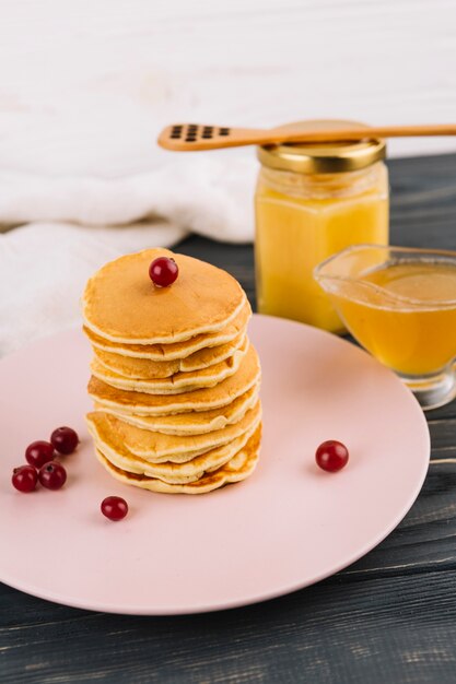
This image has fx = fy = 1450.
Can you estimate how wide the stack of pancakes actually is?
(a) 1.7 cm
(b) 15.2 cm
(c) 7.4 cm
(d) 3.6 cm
c

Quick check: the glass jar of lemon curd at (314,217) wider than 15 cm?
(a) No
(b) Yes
a

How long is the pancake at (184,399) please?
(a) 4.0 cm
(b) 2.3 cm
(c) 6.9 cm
c

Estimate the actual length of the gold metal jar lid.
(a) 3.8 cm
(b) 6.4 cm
b

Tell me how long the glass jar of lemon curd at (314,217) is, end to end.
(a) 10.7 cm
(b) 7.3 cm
a

